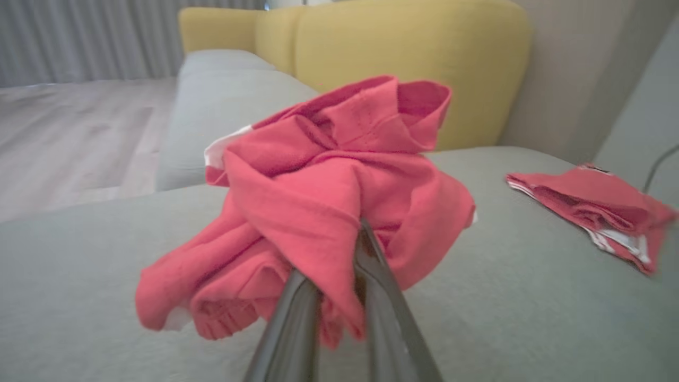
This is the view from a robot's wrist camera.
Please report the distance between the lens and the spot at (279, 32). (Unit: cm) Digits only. 158.4
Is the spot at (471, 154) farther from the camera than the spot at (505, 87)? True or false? False.
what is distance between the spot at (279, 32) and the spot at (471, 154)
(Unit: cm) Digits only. 156.0
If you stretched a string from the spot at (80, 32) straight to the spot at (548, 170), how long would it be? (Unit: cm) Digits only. 402.4
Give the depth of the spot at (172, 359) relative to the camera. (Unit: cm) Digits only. 17.7
